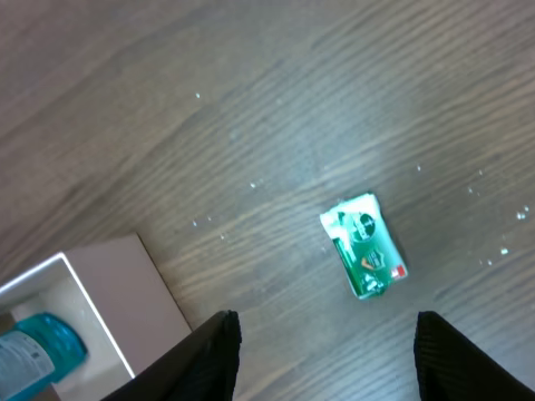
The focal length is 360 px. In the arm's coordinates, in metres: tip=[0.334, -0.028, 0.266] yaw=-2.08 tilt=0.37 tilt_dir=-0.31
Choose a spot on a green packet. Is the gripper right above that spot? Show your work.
Green packet: at (352, 222)
Spot straight below the gripper: (343, 220)
Offset right in the picture ≈ 0.009 m
Offset up in the picture ≈ -0.002 m
Picture right, in the arm's axes = (cos(yaw), sin(yaw)) = (cos(-2.08), sin(-2.08)) = (-0.487, -0.873)
Picture up, in the arm's axes = (-sin(yaw), cos(yaw)) = (0.873, -0.487)
Move = offset right · picture right + offset up · picture up = 0.009 · (-0.487, -0.873) + (-0.002) · (0.873, -0.487) = (-0.006, -0.007) m
Target = tip + move = (0.334, -0.028) + (-0.006, -0.007) = (0.328, -0.035) m
Length of the move = √((-0.006)² + (-0.007)²) = 0.009 m
Lined up (within 0.02 m)? 0.009 < 0.02, so yes
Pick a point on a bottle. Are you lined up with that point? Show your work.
Bottle: at (23, 361)
Spot straight below the gripper: (343, 220)
Offset right in the picture ≈ -0.298 m
Offset up in the picture ≈ -0.135 m
Picture right, in the arm's axes = (cos(yaw), sin(yaw)) = (cos(-2.08), sin(-2.08)) = (-0.487, -0.873)
Picture up, in the arm's axes = (-sin(yaw), cos(yaw)) = (0.873, -0.487)
Move = offset right · picture right + offset up · picture up = -0.298 · (-0.487, -0.873) + (-0.135) · (0.873, -0.487) = (0.027, 0.326) m
Target = tip + move = (0.334, -0.028) + (0.027, 0.326) = (0.361, 0.298) m
Length of the move = √(0.027² + 0.326²) = 0.327 m
Lined up (within 0.02 m)? 0.327 ≥ 0.02, so no
